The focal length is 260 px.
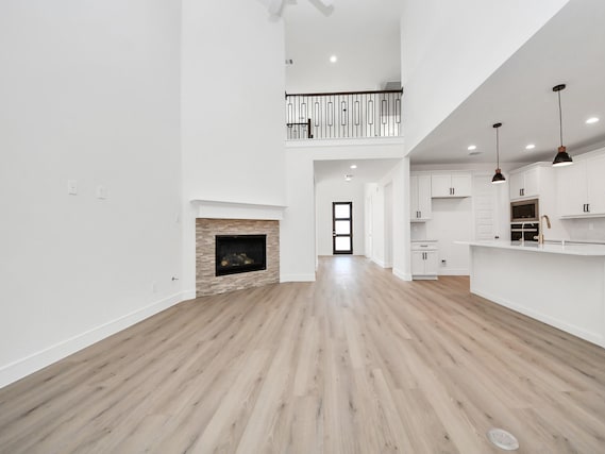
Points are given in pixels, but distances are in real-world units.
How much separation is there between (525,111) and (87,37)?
502 cm

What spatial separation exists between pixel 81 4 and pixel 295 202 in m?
3.90

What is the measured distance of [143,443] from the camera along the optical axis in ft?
4.39

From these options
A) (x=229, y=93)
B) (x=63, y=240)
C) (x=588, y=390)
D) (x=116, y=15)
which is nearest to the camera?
(x=588, y=390)

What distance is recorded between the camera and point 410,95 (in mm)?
4855

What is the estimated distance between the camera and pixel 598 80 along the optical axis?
101 inches

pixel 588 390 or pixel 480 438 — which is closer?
pixel 480 438

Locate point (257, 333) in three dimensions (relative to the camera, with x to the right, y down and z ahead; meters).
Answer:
(-0.46, 1.11, 2.76)

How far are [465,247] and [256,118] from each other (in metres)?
5.51

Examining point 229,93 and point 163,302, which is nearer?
point 163,302

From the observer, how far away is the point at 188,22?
13.9 ft

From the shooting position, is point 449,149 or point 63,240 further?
point 449,149

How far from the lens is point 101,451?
130cm

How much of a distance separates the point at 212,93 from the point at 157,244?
8.70 ft

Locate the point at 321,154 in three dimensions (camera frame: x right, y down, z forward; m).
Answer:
(0.43, -1.54, 5.57)

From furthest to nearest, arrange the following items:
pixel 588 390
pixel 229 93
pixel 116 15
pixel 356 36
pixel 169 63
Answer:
pixel 356 36, pixel 229 93, pixel 169 63, pixel 116 15, pixel 588 390

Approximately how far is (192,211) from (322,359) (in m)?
3.17

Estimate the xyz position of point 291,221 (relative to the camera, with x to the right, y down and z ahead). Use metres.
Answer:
(-0.21, -0.11, 5.56)

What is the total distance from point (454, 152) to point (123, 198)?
18.6 ft

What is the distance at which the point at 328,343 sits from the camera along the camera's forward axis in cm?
245

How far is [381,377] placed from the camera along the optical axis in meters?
1.85

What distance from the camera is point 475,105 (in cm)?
311

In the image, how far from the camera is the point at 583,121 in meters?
3.67
